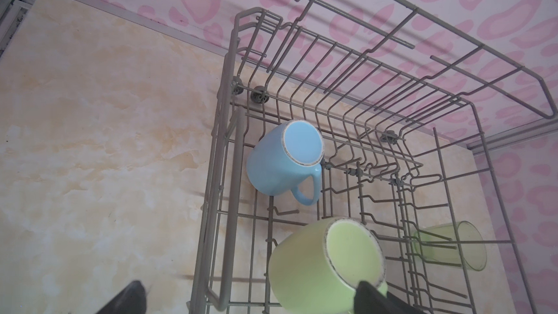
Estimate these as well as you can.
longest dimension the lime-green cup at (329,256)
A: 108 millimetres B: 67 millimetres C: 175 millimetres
A
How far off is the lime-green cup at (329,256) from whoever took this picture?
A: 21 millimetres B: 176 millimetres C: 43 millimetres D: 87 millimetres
B
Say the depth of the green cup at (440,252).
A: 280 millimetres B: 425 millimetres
B
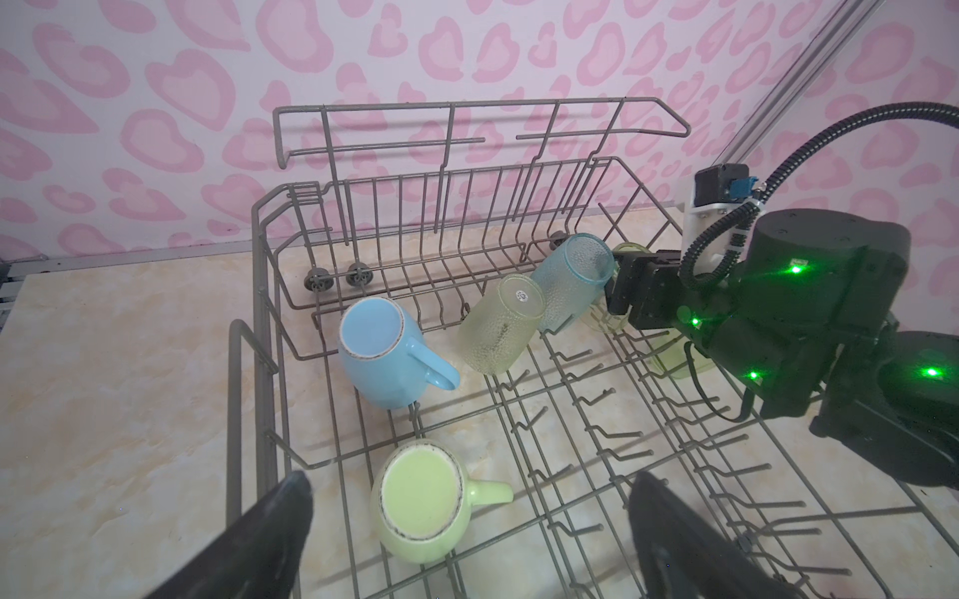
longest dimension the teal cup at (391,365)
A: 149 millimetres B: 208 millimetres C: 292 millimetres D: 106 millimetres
D
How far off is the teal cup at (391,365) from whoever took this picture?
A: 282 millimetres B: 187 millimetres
A
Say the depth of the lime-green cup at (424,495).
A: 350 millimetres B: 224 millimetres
B
